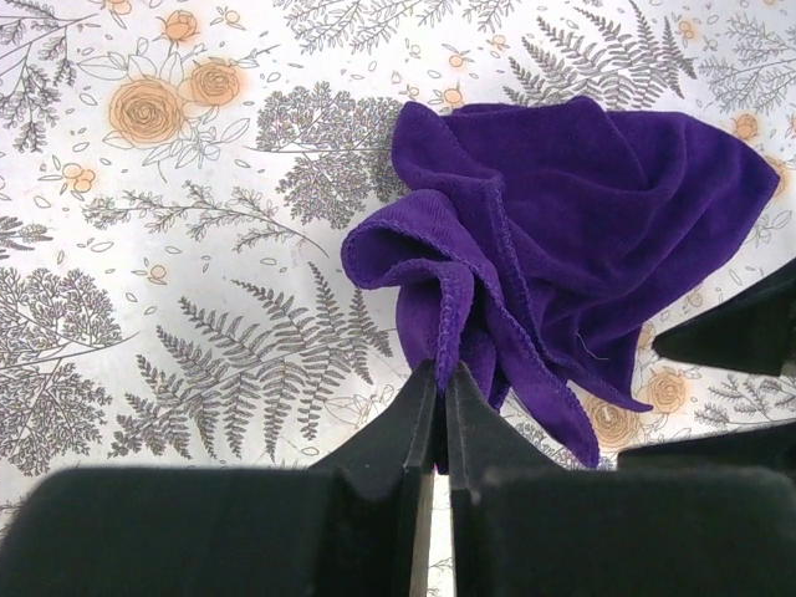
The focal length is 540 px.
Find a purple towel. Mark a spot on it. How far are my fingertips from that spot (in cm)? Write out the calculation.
Where the fingertips would meet: pixel (442, 374), depth ≈ 14.9 cm
Purple towel: pixel (578, 205), depth ≈ 31.0 cm
Forward = object depth - fingertip depth = 31.0 - 14.9 = 16.1 cm
Right of the fingertips ≈ 7.7 cm
Down from the fingertips ≈ -7.6 cm
Distance = √(forward² + right² + down²) = √(16.1² + 7.7² + (-7.6)²) = 19.4 cm
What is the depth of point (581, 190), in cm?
30.8
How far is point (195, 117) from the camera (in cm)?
30.5
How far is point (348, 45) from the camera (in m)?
0.328
